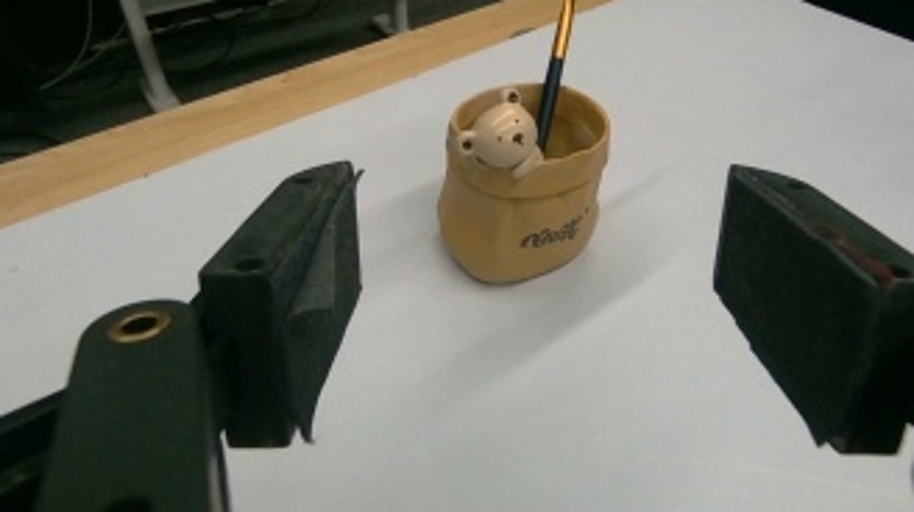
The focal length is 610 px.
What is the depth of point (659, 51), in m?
0.511
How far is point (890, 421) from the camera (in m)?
0.072
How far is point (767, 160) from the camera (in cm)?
40.1
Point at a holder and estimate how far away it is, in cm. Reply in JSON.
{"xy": [522, 207], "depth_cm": 27.9}
